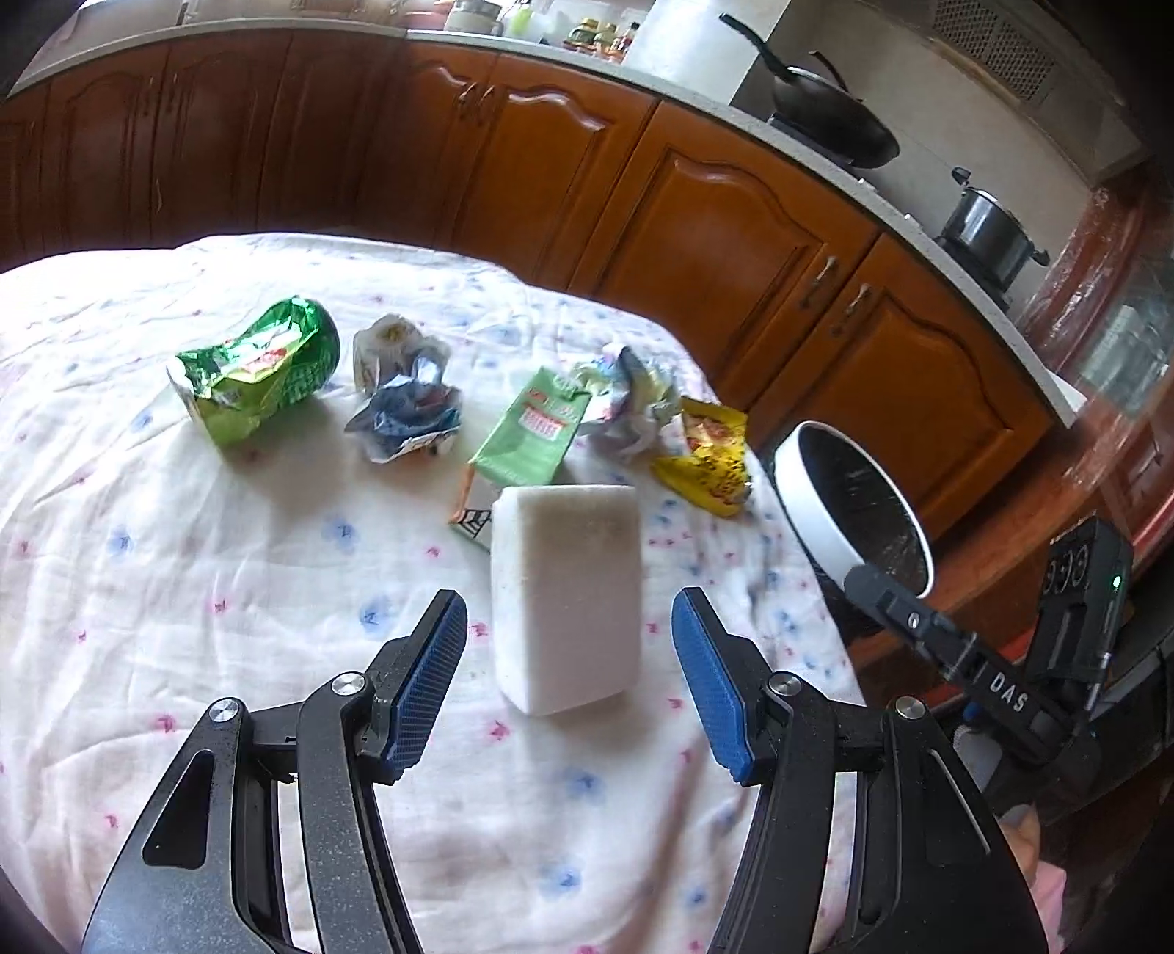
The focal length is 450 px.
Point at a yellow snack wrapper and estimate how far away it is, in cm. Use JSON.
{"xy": [711, 478], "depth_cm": 26.1}
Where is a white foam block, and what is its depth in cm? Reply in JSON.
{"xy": [564, 558], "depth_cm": 14.5}
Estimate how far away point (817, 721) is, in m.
0.062
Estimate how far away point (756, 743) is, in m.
0.065
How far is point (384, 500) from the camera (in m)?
0.196
